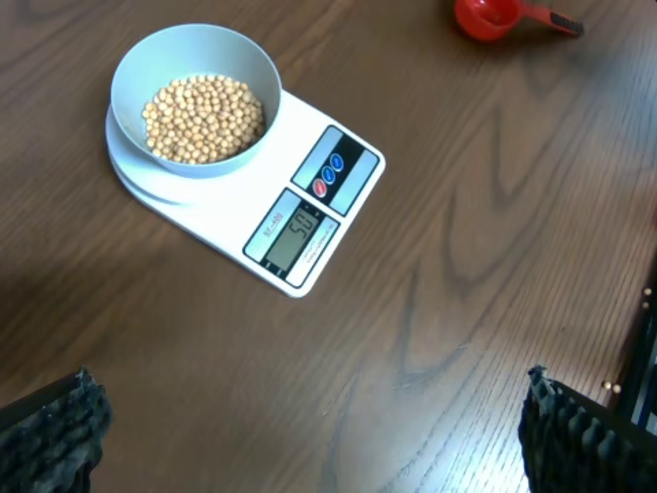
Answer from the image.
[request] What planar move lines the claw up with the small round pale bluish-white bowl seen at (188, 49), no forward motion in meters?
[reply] 0.103 left; 0.058 up
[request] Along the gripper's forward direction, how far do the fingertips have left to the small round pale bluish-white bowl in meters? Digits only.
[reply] 0.309
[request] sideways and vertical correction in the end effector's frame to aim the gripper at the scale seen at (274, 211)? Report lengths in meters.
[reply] 0.036 left; 0.062 down
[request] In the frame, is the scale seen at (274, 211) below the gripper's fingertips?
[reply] no
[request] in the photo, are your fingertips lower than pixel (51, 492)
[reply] no
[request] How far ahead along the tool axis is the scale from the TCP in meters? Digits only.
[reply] 0.268
